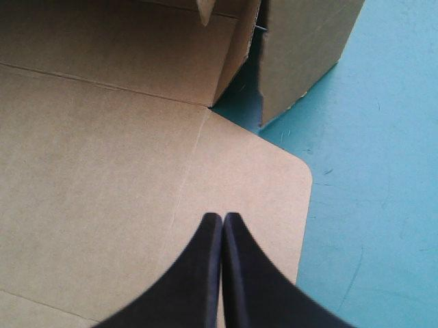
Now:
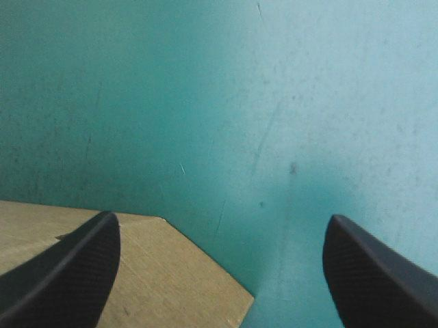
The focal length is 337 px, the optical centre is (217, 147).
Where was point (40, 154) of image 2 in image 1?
out of view
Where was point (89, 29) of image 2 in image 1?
out of view
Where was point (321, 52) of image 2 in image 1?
out of view
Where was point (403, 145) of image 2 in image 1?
out of view
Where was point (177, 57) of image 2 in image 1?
out of view
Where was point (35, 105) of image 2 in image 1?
out of view
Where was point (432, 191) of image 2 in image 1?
out of view
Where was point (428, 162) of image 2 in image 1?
out of view
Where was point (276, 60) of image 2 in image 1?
out of view
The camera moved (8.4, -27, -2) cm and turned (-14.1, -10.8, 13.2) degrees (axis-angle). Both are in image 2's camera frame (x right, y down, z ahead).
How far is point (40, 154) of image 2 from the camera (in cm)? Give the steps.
In image 1: out of view, so can't triangulate
Depth by eye ≈ 33.7 cm
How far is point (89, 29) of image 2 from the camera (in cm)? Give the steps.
In image 1: out of view, so can't triangulate
Depth by eye ≈ 33.4 cm
